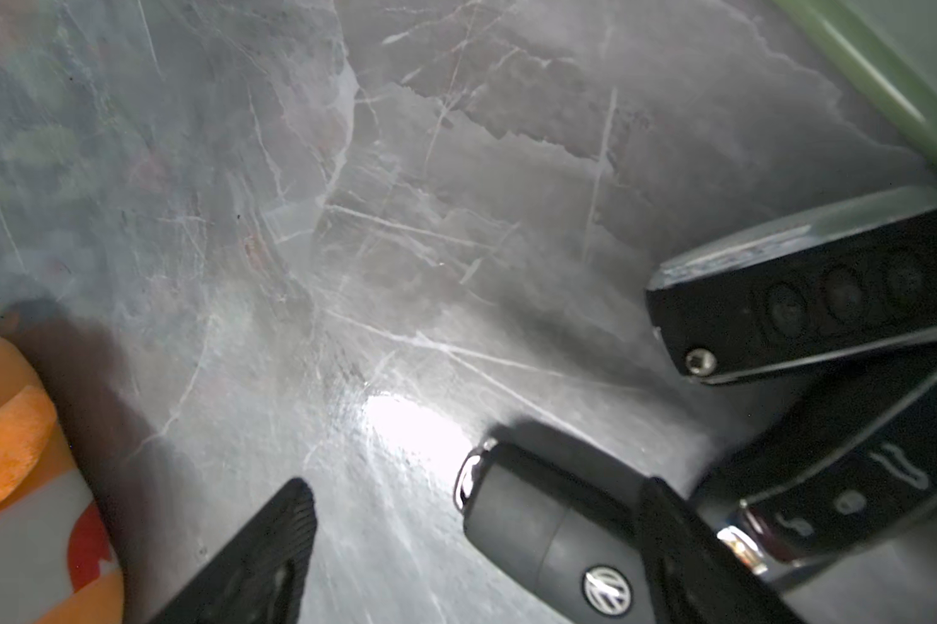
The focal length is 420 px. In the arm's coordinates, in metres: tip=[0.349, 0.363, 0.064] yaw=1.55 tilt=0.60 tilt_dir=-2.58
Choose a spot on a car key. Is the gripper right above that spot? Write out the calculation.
Car key: at (550, 529)
Spot straight below the gripper: (513, 428)
Error right in the image ≈ 0.013 m
Error up in the image ≈ -0.022 m
Image right, in the arm's axes = (cos(yaw), sin(yaw)) = (cos(1.55), sin(1.55)) = (0.021, 1.000)
Image up, in the arm's axes = (-sin(yaw), cos(yaw)) = (-1.000, 0.021)
Move = error right · image right + error up · image up = 0.013 · (0.021, 1.000) + (-0.022) · (-1.000, 0.021) = (0.022, 0.013) m
Target = tip + move = (0.349, 0.363) + (0.022, 0.013) = (0.371, 0.376) m
Distance to move = √(0.022² + 0.013²) = 0.026 m
Lined up (within 0.02 m)? 0.026 ≥ 0.02, so no
